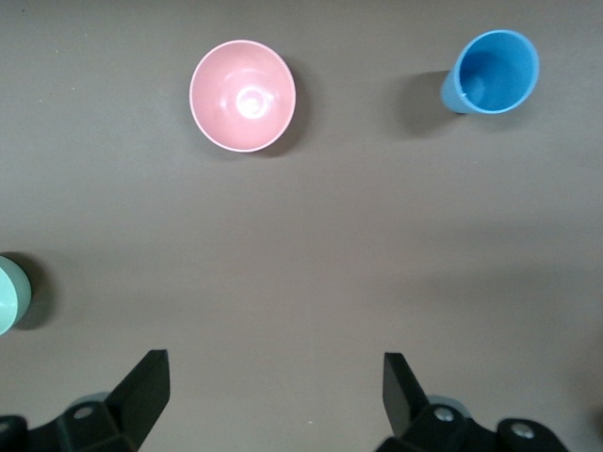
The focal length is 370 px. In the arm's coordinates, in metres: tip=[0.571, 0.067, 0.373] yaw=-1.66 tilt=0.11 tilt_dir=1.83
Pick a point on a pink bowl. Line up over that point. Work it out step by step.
Pink bowl: at (241, 94)
Going straight down, the gripper lands at: (320, 229)
Gap right in the image ≈ -0.107 m
Gap up in the image ≈ 0.189 m
Image right, in the arm's axes = (cos(yaw), sin(yaw)) = (cos(-1.66), sin(-1.66)) = (-0.089, -0.996)
Image up, in the arm's axes = (-sin(yaw), cos(yaw)) = (0.996, -0.089)
Move = gap right · image right + gap up · image up = -0.107 · (-0.089, -0.996) + 0.189 · (0.996, -0.089) = (0.198, 0.090) m
Goal = tip + move = (0.571, 0.067) + (0.198, 0.090) = (0.769, 0.157) m
Distance to move = √(0.198² + 0.090²) = 0.217 m
Lined up before moving (within 0.02 m)? 0.217 ≥ 0.02, so no
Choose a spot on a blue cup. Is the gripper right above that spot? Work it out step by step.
Blue cup: at (493, 75)
Going straight down, the gripper lands at: (320, 229)
Gap right in the image ≈ 0.215 m
Gap up in the image ≈ 0.199 m
Image right, in the arm's axes = (cos(yaw), sin(yaw)) = (cos(-1.66), sin(-1.66)) = (-0.089, -0.996)
Image up, in the arm's axes = (-sin(yaw), cos(yaw)) = (0.996, -0.089)
Move = gap right · image right + gap up · image up = 0.215 · (-0.089, -0.996) + 0.199 · (0.996, -0.089) = (0.179, -0.232) m
Goal = tip + move = (0.571, 0.067) + (0.179, -0.232) = (0.750, -0.165) m
Distance to move = √(0.179² + (-0.232)²) = 0.293 m
Lined up (within 0.02 m)? 0.293 ≥ 0.02, so no
